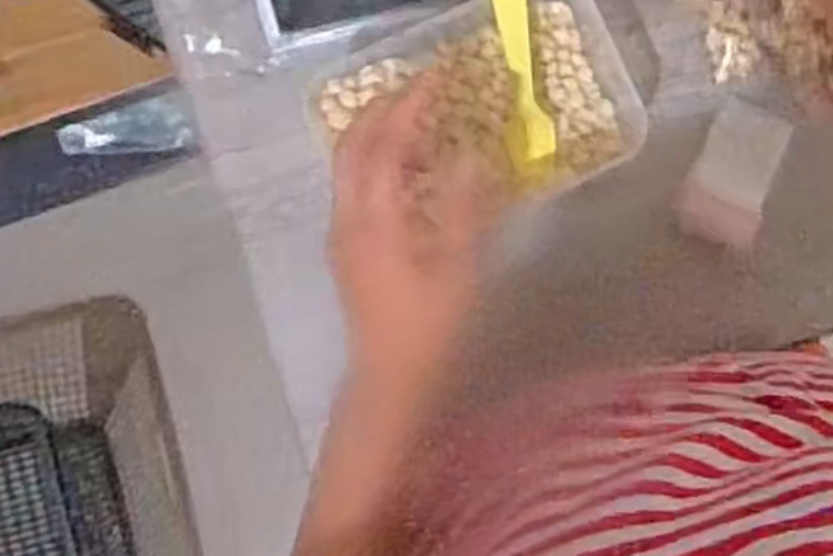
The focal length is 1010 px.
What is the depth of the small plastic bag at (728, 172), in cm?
69.8
